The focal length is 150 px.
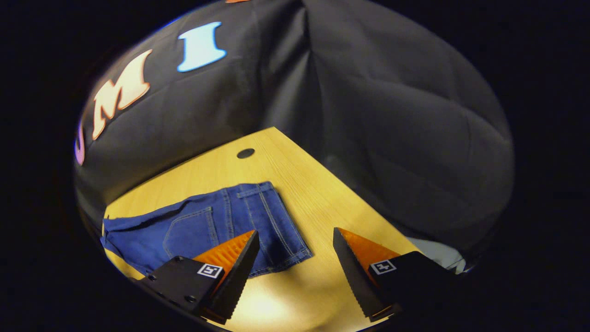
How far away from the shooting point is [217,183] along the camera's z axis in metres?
0.37

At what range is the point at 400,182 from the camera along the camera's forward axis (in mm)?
472

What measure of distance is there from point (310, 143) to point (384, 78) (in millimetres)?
541

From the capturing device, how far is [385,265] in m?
0.06

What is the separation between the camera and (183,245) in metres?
0.18

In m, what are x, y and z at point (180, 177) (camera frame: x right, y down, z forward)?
(-0.413, 0.031, 0.416)

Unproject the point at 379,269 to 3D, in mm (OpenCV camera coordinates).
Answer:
(51, 69, 60)

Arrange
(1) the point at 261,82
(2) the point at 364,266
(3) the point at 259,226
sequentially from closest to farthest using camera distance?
(2) the point at 364,266 < (3) the point at 259,226 < (1) the point at 261,82

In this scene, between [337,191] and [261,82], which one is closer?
[337,191]

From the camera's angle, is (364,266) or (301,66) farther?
(301,66)

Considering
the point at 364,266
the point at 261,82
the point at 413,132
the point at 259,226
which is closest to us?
the point at 364,266

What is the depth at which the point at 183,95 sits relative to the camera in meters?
0.36

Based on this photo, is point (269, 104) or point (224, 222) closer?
point (224, 222)

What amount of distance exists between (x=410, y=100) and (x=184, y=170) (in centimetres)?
84.6

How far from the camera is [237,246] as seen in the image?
0.11 metres

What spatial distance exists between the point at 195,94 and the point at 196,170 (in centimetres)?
32.5

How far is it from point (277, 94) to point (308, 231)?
0.63 m

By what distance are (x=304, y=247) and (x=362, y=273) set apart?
14.3 cm

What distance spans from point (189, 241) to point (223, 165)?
0.977 ft

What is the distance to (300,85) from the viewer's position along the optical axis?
0.62 metres

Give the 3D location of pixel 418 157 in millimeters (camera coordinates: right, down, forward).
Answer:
(416, -47, 371)

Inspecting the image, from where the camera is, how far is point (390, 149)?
0.46 meters

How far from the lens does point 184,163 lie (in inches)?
19.18
